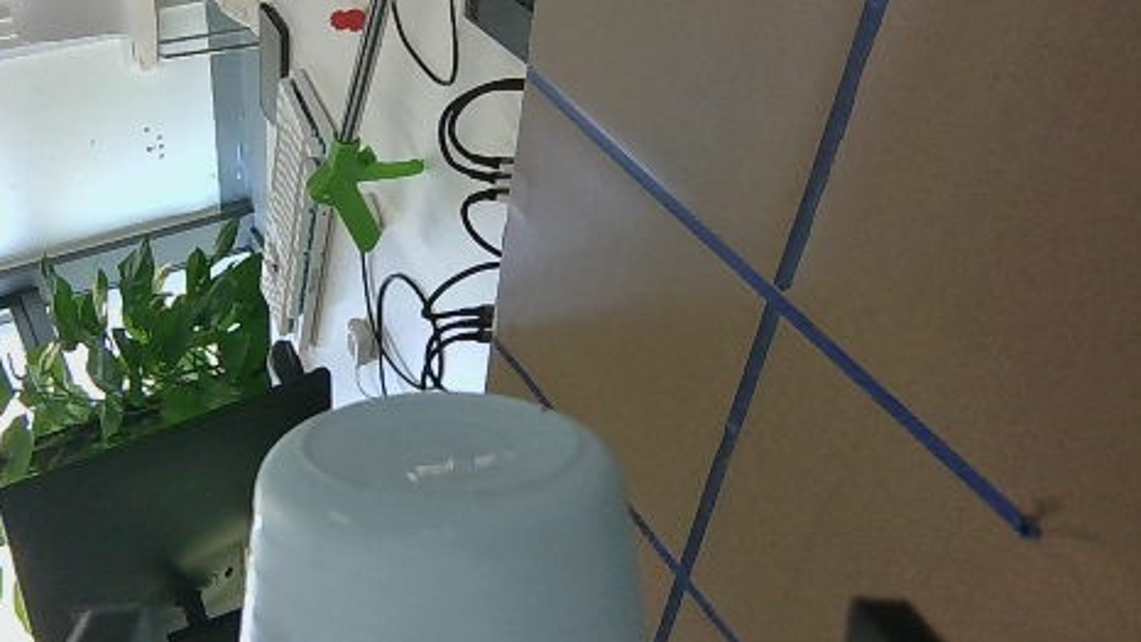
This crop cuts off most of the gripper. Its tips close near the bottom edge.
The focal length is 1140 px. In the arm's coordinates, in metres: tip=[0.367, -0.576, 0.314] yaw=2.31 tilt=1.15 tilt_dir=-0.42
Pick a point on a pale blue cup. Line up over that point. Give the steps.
Pale blue cup: pixel (427, 611)
Where the gripper would land: (490, 628)
Error right in the picture ~ 0.003 m
Error up in the picture ~ 0.011 m
Picture right, in the arm's axes = (cos(yaw), sin(yaw)) = (cos(2.31), sin(2.31)) = (-0.674, 0.739)
Picture up, in the arm's axes = (-sin(yaw), cos(yaw)) = (-0.739, -0.674)
Move = error right * picture right + error up * picture up = 0.003 * (-0.674, 0.739) + 0.011 * (-0.739, -0.674) = (-0.010, -0.005) m
Goal = tip + move = (0.367, -0.576) + (-0.010, -0.005) = (0.357, -0.581) m
Distance to move = sqrt((-0.010)**2 + (-0.005)**2) = 0.011 m
Lined up before the move (within 0.02 m)? 0.011 < 0.02, so yes
